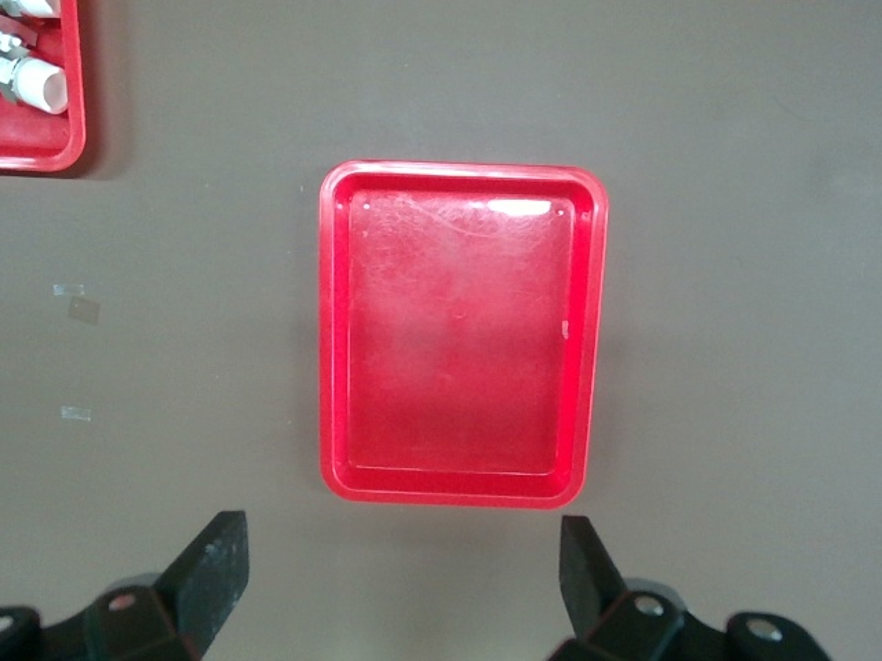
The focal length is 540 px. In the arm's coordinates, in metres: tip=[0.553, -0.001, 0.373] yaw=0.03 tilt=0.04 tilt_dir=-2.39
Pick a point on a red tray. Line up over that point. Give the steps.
Red tray: pixel (460, 276)
Where the gripper would land: (440, 339)
Error right in the image: about 0.021 m
Error up in the image: about 0.062 m
Image right, in the arm's axes = (cos(yaw), sin(yaw)) = (cos(0.03), sin(0.03)) = (1.000, 0.030)
Image up, in the arm's axes = (-sin(yaw), cos(yaw)) = (-0.030, 1.000)
Move = error right * image right + error up * image up = 0.021 * (1.000, 0.030) + 0.062 * (-0.030, 1.000) = (0.019, 0.063) m
Goal = tip + move = (0.553, -0.001) + (0.019, 0.063) = (0.572, 0.062) m
Length of the move = sqrt(0.019^2 + 0.063^2) = 0.066 m
Already lined up (within 0.02 m)? 0.066 >= 0.02, so no
